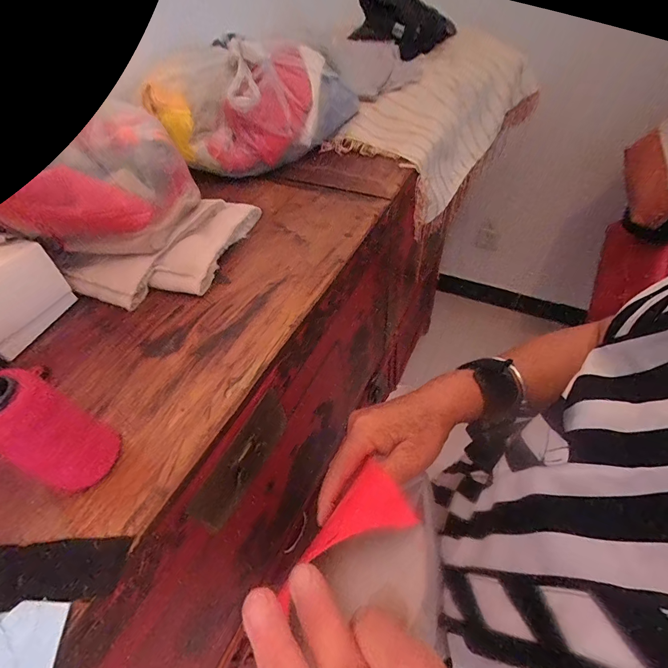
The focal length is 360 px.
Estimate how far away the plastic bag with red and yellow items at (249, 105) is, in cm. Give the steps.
Opposite edges: (141, 103), (359, 103)
Physical size ≈ 35.2 cm
Size in the image = 359 − 141 = 218 px
Distance = focal length × physical size / size in the image = 360 × 35.2 / 218 = 58.1 cm
